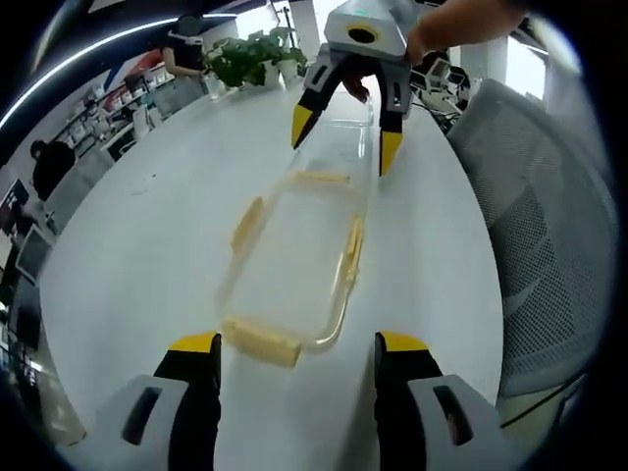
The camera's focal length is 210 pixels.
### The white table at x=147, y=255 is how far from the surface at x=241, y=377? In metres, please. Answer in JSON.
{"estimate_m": 0.206}

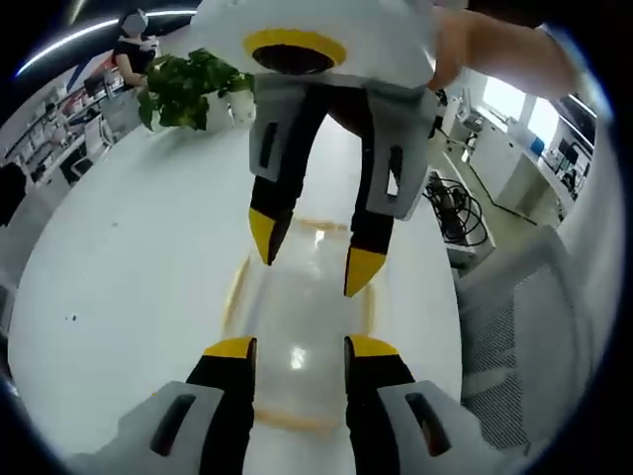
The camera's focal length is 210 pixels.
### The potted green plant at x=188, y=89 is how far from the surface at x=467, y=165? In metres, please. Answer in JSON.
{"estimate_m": 3.021}

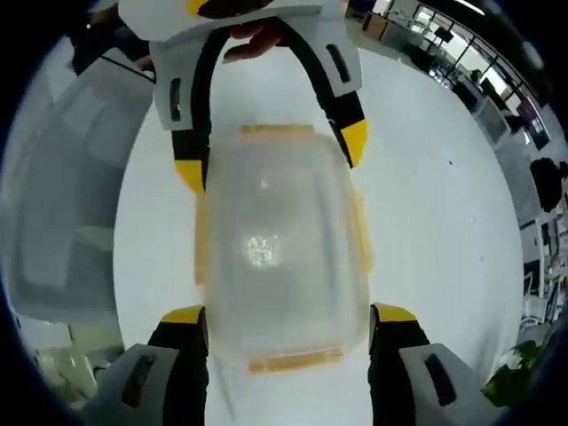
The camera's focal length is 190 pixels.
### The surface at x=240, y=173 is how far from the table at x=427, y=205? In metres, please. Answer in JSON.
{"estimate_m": 0.262}

